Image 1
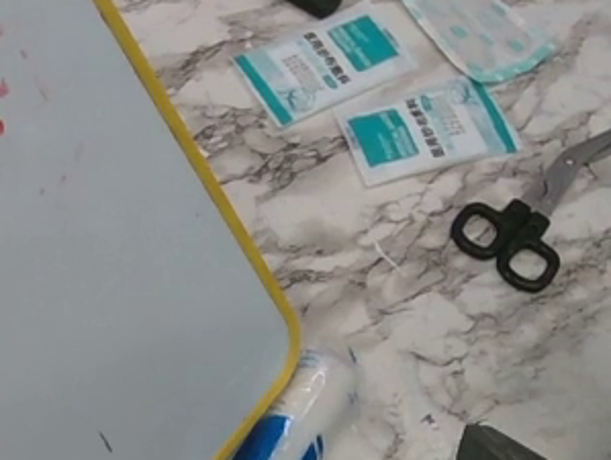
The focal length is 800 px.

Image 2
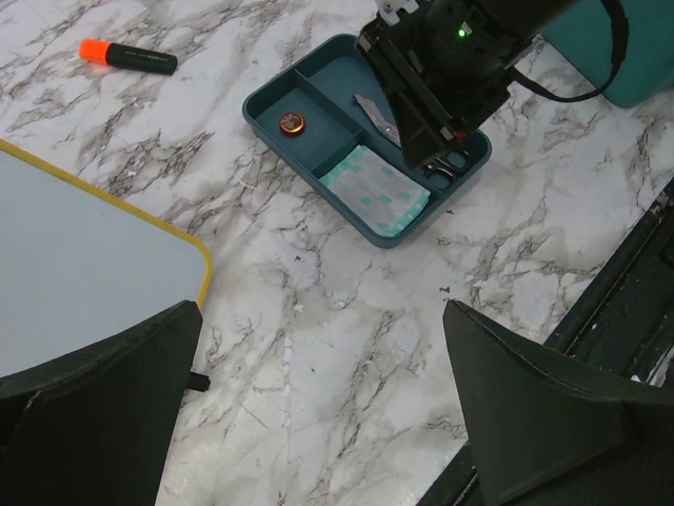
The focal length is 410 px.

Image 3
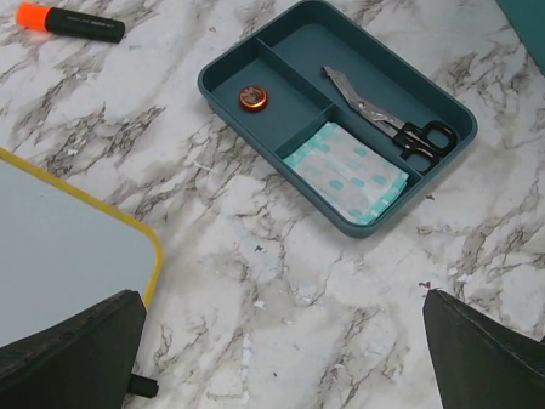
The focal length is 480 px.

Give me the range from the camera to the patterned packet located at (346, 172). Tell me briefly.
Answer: Roughly 41.0 cm.
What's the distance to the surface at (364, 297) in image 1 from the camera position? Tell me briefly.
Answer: Looks like 42.6 cm.
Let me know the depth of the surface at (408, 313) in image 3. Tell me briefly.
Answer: Around 36.0 cm.
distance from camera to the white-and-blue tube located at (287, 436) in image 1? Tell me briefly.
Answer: 35.0 cm from the camera.
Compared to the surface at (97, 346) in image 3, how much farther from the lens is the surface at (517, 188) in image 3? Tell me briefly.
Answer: Approximately 28.4 cm.
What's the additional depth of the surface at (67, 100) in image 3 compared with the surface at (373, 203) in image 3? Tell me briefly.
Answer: Roughly 7.8 cm farther from the camera.
